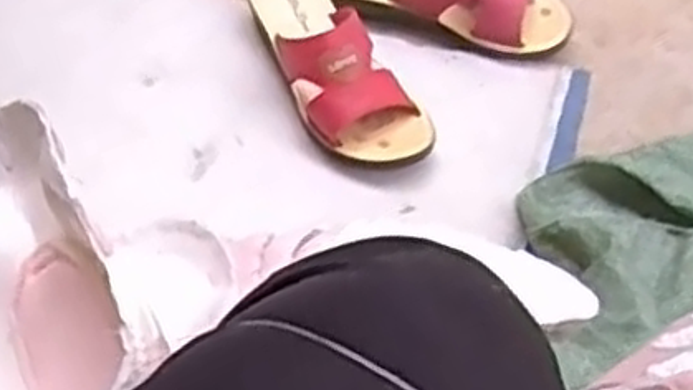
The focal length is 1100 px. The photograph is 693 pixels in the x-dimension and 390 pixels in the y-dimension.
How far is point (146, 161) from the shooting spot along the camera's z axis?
35.81 inches

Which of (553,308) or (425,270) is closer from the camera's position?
(425,270)

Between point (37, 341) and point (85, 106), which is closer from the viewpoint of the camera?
point (37, 341)

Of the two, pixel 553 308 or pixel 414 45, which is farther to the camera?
pixel 414 45

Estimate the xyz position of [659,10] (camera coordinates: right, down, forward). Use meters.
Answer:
(0.274, -0.162, 0.975)

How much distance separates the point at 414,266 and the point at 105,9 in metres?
0.702

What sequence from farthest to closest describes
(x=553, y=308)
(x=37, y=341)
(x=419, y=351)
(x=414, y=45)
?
(x=414, y=45) → (x=553, y=308) → (x=37, y=341) → (x=419, y=351)

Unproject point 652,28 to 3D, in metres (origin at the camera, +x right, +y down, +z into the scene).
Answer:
(0.267, -0.145, 0.971)

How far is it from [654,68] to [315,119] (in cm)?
30.1

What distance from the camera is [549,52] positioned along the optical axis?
0.955 metres

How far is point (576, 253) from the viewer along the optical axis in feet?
2.659

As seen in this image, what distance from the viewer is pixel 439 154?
0.893 metres

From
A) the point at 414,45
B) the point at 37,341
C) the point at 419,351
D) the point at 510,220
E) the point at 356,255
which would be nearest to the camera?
the point at 419,351

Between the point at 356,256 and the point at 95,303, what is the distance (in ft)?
0.633

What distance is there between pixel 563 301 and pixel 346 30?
30.5cm

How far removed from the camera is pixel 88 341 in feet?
1.715

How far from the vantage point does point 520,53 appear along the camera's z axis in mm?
948

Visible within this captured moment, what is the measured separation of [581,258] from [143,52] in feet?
1.392

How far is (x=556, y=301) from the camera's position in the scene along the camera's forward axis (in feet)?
2.238

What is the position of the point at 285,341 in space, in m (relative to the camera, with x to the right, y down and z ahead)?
(-0.019, 0.046, 0.348)

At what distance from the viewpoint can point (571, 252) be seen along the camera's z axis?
813mm

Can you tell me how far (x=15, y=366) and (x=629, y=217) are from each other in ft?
1.672

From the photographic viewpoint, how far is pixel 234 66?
3.173 feet
